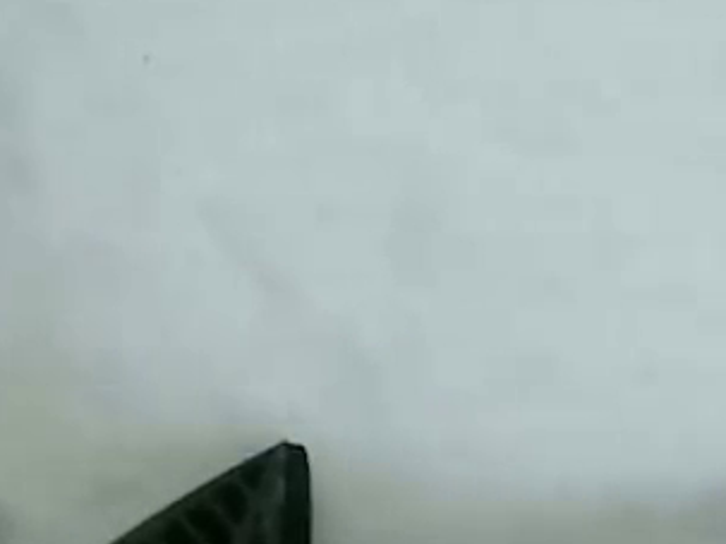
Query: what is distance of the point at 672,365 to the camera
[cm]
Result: Depth: 11.9 centimetres.
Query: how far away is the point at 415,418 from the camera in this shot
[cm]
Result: That's 12.2 centimetres.
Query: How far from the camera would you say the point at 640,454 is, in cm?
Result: Maybe 12.1 centimetres.
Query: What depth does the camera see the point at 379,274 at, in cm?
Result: Close to 12.0 centimetres.
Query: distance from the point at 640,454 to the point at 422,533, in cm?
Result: It's about 2.7 centimetres.
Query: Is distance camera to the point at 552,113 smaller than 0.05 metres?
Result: no
